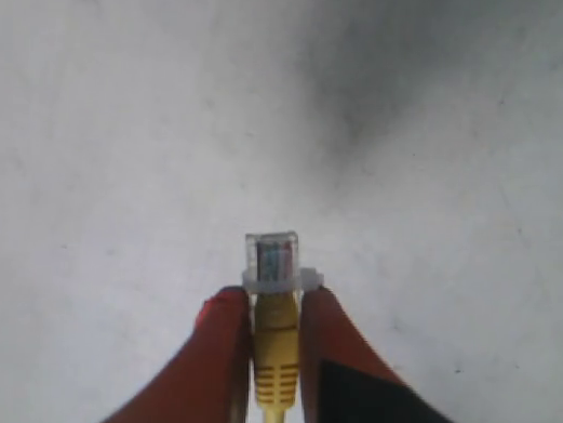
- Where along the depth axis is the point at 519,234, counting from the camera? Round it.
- Roughly 6 inches.
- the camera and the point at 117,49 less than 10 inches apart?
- Yes.
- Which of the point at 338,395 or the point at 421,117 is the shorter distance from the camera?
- The point at 338,395 is nearer the lens.
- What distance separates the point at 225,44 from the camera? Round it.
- Looks like 6 inches.
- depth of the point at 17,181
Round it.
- That's 7 inches.
